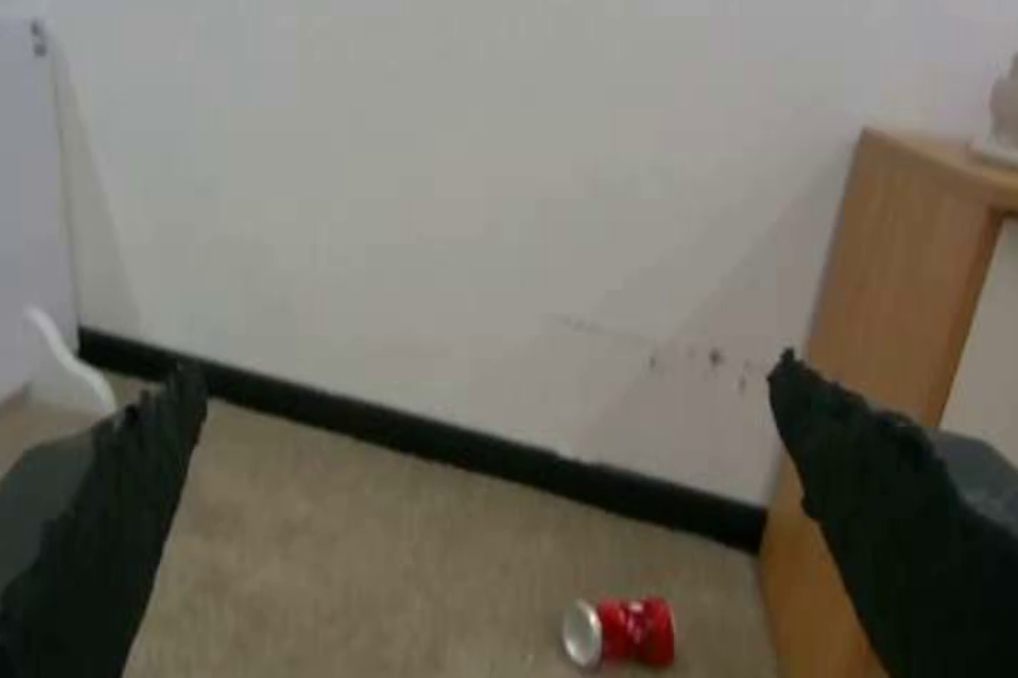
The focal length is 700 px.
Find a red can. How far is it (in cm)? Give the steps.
Pixel: (613, 630)
Opposite edges: (561, 634), (674, 632)
Span in pixels = √((674 - 561)² + (634 - 632)²) = 113 px
True span ≈ 12.2 cm
Distance = focal length × true span / span in pixels = 700 × 12.2 / 113 = 75.6 cm
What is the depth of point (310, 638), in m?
0.74
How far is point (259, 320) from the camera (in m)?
1.05
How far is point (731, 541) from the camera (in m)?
0.95
